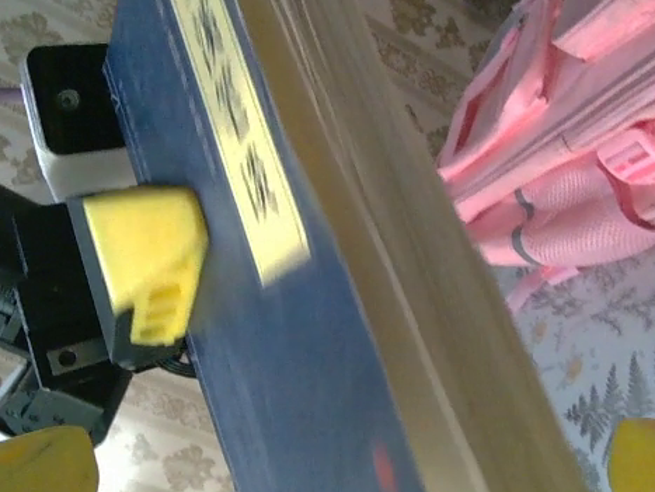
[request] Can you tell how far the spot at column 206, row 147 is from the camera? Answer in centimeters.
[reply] About 13.1 cm
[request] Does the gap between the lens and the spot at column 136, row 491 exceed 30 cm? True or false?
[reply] True
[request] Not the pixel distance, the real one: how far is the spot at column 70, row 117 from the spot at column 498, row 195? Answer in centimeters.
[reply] About 30.2 cm
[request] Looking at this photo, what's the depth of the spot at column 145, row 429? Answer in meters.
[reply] About 0.728 m
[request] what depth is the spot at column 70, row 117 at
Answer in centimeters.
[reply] About 21.0 cm
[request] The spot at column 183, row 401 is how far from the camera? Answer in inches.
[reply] About 29.1 in
